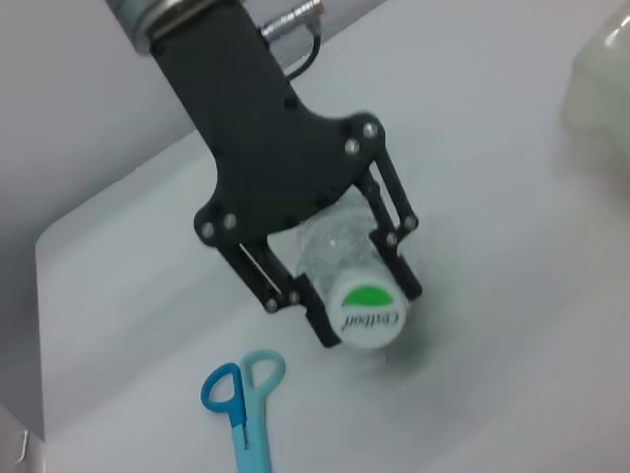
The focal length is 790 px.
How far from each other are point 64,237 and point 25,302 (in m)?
0.133

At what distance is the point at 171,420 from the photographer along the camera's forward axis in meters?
0.479

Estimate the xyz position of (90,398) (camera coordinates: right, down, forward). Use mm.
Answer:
(-153, 110, 540)

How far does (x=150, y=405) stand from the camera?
0.500 metres

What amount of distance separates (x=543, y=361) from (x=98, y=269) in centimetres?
43.1

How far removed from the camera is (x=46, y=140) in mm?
802

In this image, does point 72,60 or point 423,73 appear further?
point 72,60

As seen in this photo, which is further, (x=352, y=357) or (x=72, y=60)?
(x=72, y=60)

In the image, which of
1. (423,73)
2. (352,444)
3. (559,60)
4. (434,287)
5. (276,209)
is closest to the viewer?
(276,209)

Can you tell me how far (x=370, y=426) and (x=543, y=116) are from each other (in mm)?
255

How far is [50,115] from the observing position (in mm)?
793

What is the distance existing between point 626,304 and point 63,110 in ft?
1.971

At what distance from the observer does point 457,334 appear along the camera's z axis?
1.372ft

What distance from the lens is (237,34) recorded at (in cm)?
32.6

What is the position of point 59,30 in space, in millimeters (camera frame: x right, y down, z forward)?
(-246, -198, 765)

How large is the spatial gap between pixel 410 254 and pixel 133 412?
0.665ft

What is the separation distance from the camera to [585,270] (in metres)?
0.409

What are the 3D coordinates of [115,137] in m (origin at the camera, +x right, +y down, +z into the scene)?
(-0.209, -0.104, 0.829)

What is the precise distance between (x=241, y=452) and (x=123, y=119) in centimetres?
49.5

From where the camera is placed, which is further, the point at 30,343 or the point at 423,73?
the point at 30,343

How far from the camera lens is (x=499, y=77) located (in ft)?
1.975

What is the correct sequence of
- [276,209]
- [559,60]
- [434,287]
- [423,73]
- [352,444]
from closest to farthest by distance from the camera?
[276,209], [352,444], [434,287], [559,60], [423,73]

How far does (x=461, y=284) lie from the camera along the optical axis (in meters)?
0.446
